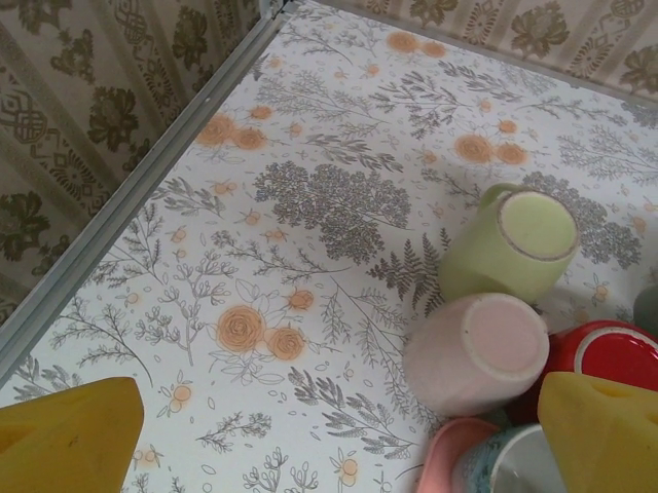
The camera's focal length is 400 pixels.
To tow the red mug @ (611, 349) further from the centre of the photo, which side of it should the rope be tied to, right or left?
(1) right (2) left
(1)
If I want a cropped picture showing the red mug @ (611, 349) without the pink mug @ (476, 354), should I cut from the right or left side?
(1) left (2) right
(1)
